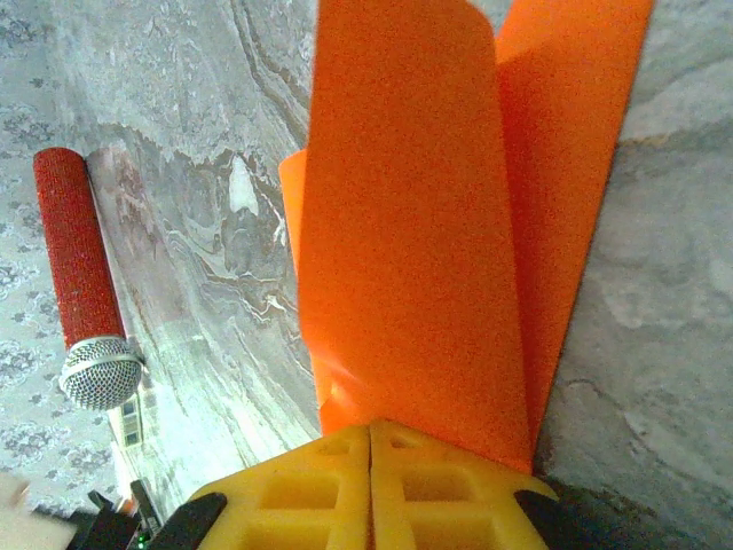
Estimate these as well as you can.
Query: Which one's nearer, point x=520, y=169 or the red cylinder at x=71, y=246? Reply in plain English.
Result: Should be point x=520, y=169.
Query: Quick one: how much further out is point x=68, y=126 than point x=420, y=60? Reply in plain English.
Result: That's about 15.9 in.
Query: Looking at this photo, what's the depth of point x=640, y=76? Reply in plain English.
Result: Close to 1.9 in.
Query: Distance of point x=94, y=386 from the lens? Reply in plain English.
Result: Roughly 11.7 in.
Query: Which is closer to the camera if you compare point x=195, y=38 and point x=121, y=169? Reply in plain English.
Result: It's point x=195, y=38.
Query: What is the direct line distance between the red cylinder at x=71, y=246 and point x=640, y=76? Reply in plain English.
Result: That's roughly 15.5 in.
